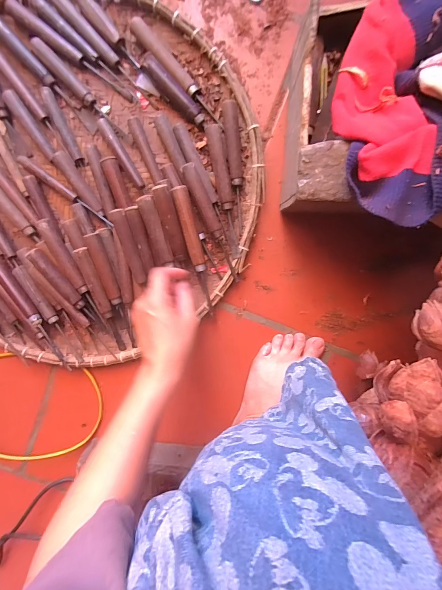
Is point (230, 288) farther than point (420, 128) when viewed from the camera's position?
Yes

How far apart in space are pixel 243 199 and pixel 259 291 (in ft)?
0.457

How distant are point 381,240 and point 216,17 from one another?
0.379 m

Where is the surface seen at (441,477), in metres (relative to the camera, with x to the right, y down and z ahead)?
(0.179, 0.148, 0.246)

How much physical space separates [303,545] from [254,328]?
37.4 centimetres

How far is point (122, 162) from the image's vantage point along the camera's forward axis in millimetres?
426

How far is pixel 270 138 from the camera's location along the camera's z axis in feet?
1.421

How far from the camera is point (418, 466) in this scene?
0.944 feet

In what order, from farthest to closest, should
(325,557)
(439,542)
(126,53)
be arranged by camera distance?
(126,53)
(439,542)
(325,557)

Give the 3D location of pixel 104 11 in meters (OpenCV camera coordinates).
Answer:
(-0.156, -0.379, 0.405)

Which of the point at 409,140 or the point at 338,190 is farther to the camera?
the point at 338,190

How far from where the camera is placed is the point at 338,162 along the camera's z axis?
0.311 meters

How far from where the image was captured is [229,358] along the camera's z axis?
49.2cm

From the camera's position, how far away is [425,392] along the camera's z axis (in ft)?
0.717

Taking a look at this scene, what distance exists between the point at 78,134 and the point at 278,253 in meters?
0.339

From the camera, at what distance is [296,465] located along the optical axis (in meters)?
0.156

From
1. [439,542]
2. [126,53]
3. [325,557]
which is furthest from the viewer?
[126,53]

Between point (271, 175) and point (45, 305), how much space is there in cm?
39.3

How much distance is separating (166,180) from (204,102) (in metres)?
0.121

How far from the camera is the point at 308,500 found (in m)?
0.131

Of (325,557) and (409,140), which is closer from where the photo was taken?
(325,557)

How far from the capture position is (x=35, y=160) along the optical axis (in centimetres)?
44.6

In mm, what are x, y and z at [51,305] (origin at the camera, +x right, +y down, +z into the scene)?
(-260, 16, 465)
